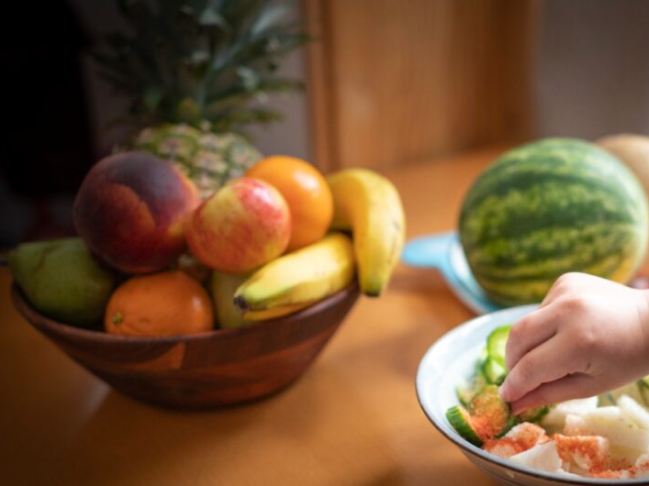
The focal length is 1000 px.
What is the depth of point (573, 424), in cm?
71.6
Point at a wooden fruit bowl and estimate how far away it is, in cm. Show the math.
Location: (203, 356)
Opposite edges: (37, 327), (324, 345)
Size in pixels = sqrt((324 - 37)^2 + (345 - 327)^2) = 288 px
Physical size ≈ 22.6 cm
Distance = focal length * physical size / size in pixels = 1000 * 22.6 / 288 = 78.5 cm
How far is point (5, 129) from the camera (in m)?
1.419
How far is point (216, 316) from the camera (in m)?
0.801
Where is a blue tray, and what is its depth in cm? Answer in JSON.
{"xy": [460, 271], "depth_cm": 103.4}
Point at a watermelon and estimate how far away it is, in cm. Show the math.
Location: (552, 219)
Opposite edges: (461, 243), (643, 194)
Size in pixels = sqrt((643 - 461)^2 + (243 - 194)^2) = 188 px
Physical size ≈ 17.7 cm
Distance = focal length * physical size / size in pixels = 1000 * 17.7 / 188 = 94.1 cm
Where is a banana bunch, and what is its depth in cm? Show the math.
Location: (333, 251)
Opposite edges: (245, 319), (399, 197)
Size in pixels = sqrt((399 - 245)^2 + (319 - 197)^2) = 196 px
Physical size ≈ 16.3 cm
Distance = focal length * physical size / size in pixels = 1000 * 16.3 / 196 = 83.2 cm
